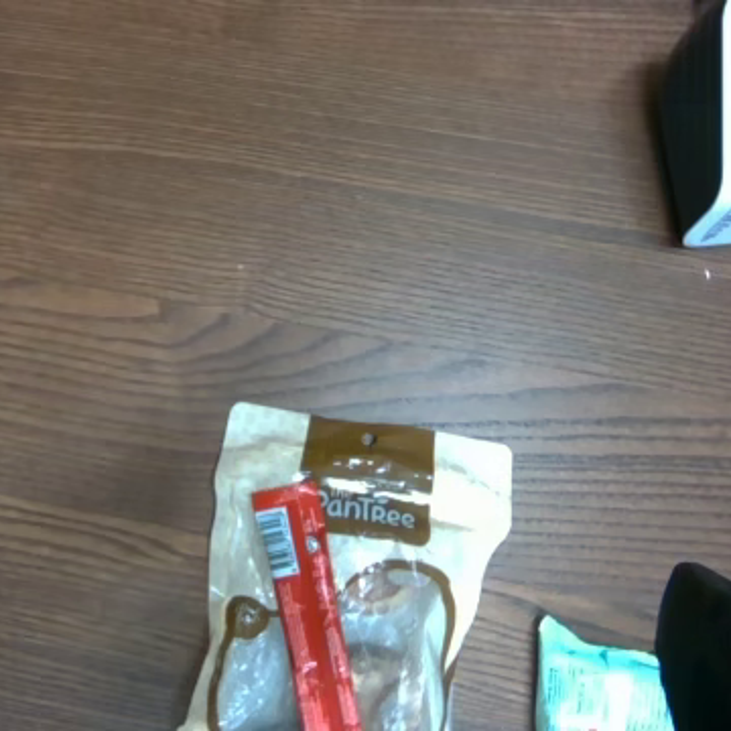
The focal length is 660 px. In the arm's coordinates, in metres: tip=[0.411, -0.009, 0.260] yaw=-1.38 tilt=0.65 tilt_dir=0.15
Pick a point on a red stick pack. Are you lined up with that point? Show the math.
Red stick pack: pixel (289, 508)
Going straight down, the gripper lands at: (286, 529)
Error right in the image ~ 0.001 m
Error up in the image ~ 0.010 m
Image right, in the arm's axes = (cos(yaw), sin(yaw)) = (cos(-1.38), sin(-1.38)) = (0.190, -0.982)
Image up, in the arm's axes = (-sin(yaw), cos(yaw)) = (0.982, 0.190)
Move = error right * image right + error up * image up = 0.001 * (0.190, -0.982) + 0.010 * (0.982, 0.190) = (0.010, 0.001) m
Target = tip + move = (0.411, -0.009) + (0.010, 0.001) = (0.421, -0.008) m
Distance to move = sqrt(0.010**2 + 0.001**2) = 0.010 m
Lined up (within 0.02 m)? 0.010 < 0.02, so yes
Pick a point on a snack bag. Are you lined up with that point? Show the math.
Snack bag: pixel (415, 484)
Going straight down, the gripper lands at: (286, 529)
Error right in the image ~ 0.067 m
Error up in the image ~ 0.023 m
Image right, in the arm's axes = (cos(yaw), sin(yaw)) = (cos(-1.38), sin(-1.38)) = (0.190, -0.982)
Image up, in the arm's axes = (-sin(yaw), cos(yaw)) = (0.982, 0.190)
Move = error right * image right + error up * image up = 0.067 * (0.190, -0.982) + 0.023 * (0.982, 0.190) = (0.035, -0.061) m
Target = tip + move = (0.411, -0.009) + (0.035, -0.061) = (0.446, -0.070) m
Distance to move = sqrt(0.035**2 + (-0.061)**2) = 0.070 m
Lined up (within 0.02 m)? 0.070 >= 0.02, so no
